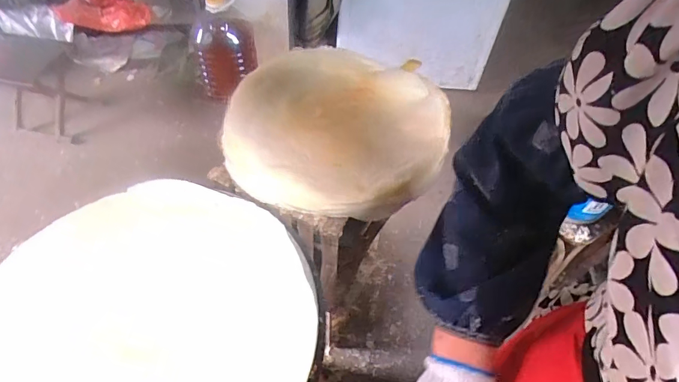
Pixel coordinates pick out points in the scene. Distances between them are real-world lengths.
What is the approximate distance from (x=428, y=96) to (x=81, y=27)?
6.102ft

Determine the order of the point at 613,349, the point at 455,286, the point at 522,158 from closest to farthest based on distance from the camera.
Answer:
the point at 613,349 → the point at 522,158 → the point at 455,286

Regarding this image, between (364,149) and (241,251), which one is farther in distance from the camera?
(364,149)

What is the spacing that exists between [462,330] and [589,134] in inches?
9.06

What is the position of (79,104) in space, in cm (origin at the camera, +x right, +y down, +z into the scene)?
(-124.6, -41.6, 202.2)

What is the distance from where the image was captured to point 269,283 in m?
0.505

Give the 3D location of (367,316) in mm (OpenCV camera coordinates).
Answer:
(92, 416, 1393)

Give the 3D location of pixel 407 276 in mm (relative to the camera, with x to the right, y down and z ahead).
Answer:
(242, 304, 1496)

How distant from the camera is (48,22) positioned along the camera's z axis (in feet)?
6.215

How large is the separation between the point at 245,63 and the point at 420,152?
4.439 feet

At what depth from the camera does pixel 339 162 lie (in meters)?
0.692

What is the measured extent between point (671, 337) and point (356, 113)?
63.7cm

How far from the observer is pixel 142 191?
1.873 ft

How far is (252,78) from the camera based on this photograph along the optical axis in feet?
2.623

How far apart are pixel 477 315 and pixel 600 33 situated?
25.2 centimetres

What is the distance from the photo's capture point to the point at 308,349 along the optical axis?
0.464 meters

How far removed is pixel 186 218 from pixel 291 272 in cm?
15.9

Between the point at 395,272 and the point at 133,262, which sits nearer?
the point at 133,262

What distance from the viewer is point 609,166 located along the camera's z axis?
24.5cm

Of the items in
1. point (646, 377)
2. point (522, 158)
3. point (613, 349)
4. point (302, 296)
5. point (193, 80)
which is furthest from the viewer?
point (193, 80)

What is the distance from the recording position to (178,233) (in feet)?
1.777

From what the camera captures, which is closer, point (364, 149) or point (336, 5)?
point (364, 149)

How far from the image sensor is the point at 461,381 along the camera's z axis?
1.285 feet
